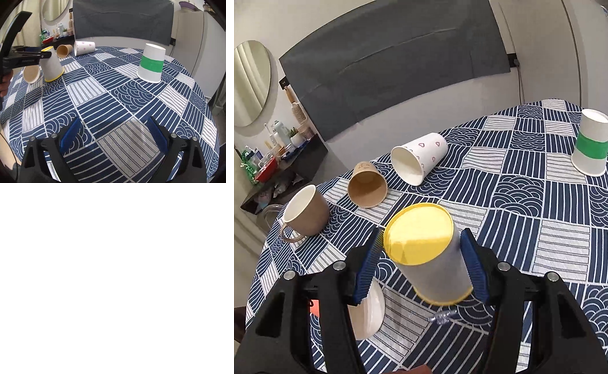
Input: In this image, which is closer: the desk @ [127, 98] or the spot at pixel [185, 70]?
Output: The desk @ [127, 98].
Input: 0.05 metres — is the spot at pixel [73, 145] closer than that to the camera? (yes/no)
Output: No.
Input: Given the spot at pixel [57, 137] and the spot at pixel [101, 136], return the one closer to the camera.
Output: The spot at pixel [57, 137].
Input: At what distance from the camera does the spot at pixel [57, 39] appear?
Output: 0.76 metres.
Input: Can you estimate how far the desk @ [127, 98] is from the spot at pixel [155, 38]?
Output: 0.95 metres.
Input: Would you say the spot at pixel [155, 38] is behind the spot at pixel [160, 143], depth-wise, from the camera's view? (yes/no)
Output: Yes.
